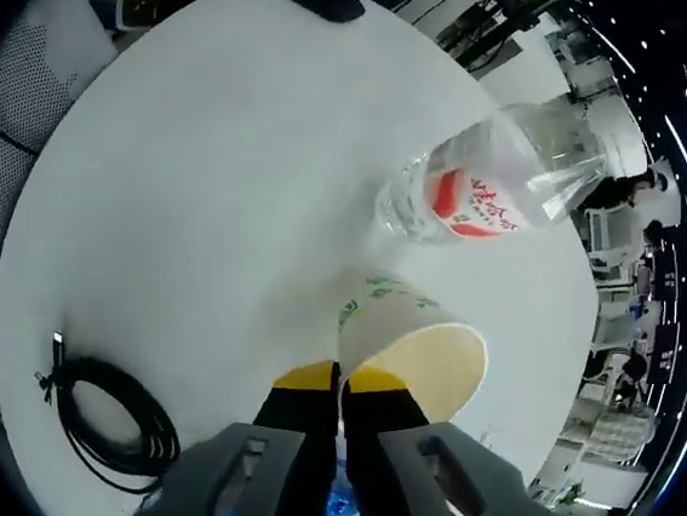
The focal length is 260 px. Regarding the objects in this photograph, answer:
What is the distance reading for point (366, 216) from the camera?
18.7cm

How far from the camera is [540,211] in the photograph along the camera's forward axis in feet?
0.289

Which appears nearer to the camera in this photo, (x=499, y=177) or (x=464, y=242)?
(x=499, y=177)

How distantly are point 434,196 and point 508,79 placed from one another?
178.2 cm

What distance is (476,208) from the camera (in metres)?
0.107

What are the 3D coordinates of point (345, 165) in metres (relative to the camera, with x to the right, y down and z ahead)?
(0.002, -0.069, 0.183)

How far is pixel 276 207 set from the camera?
161mm

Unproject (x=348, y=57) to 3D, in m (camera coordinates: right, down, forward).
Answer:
(0.005, -0.194, 0.193)

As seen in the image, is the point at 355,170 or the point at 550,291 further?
the point at 550,291

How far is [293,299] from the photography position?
0.162 meters

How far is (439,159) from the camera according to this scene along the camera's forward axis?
4.71 inches

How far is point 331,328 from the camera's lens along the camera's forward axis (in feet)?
0.559

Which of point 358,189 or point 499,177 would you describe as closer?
point 499,177

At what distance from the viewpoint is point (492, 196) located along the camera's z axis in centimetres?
9.6

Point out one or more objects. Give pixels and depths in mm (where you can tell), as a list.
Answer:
- white paper cup (406, 351)
- clear water bottle (482, 185)
- black cable coil (107, 420)
- white round table (193, 185): 139 mm

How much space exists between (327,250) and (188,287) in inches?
3.74

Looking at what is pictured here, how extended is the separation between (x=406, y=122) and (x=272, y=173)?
13.7 centimetres

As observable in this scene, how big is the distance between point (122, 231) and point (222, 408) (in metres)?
0.133
